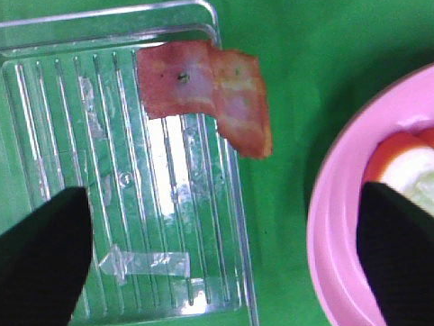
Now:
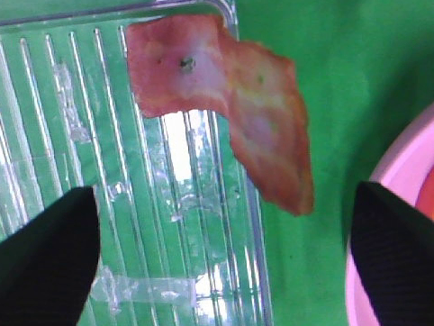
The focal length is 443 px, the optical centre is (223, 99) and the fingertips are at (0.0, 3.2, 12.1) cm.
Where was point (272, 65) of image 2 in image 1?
[244, 60]
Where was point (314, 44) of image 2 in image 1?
[278, 63]
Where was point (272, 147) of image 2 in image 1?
[245, 117]
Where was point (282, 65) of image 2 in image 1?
[250, 59]
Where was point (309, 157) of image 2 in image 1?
[268, 119]
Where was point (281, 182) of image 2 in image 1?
[251, 139]
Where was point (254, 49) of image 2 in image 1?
[232, 53]
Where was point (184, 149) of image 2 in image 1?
[180, 145]
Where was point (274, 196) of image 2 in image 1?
[247, 151]
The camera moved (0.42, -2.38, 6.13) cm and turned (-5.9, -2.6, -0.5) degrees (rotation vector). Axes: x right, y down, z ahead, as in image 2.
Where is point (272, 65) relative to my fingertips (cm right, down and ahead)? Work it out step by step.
Same point in image 1: (244, 60)
Lens distortion: small
With the camera's turn undone = (244, 60) rotated by (5.9, 2.6, 0.5) degrees = (265, 14)
Shift in y = 14 - 65 = -51 px
Pixels from centre = 14 - 99 = -85 px
Depth = (focal length * move down - pixels from centre * move ahead) / shift = (443 * (-2.38) - (-85) * 6.13) / (-51) = (-1054.34 - (-521.05)) / (-51) = -533.29 / (-51) = 10.5 cm
Right of the camera = (x - centre x) * depth / focal length = (272 - 223) * 10.5 / 443 = 1.2 cm
Down from the camera = (y - centre y) * depth / focal length = (65 - 99) * 10.5 / 443 = -0.8 cm
Offset = (right, down, depth) - fingertips = (1.2, -0.8, 10.5) - (0.0, 3.2, 12.1) = (1.2, -4.0, -1.6) cm
Is that point where the fingertips would close? no
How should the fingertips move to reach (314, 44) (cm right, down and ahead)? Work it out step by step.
Same point in image 1: (278, 63)
Lens distortion: small
With the camera's turn undone = (278, 63) rotated by (5.9, 2.6, 0.5) degrees = (300, 17)
Shift in y = 17 - 44 = -27 px
Pixels from centre = 17 - 99 = -82 px
Depth = (focal length * move down - pixels from centre * move ahead) / shift = (443 * (-2.38) - (-82) * 6.13) / (-27) = (-1054.34 - (-502.66)) / (-27) = -551.68 / (-27) = 20.4 cm
Right of the camera = (x - centre x) * depth / focal length = (314 - 223) * 20.4 / 443 = 4.2 cm
Down from the camera = (y - centre y) * depth / focal length = (44 - 99) * 20.4 / 443 = -2.5 cm
Offset = (right, down, depth) - fingertips = (4.2, -2.5, 20.4) - (0.0, 3.2, 12.1) = (4.2, -5.7, 8.3) cm
Is that point where the fingertips would close? no
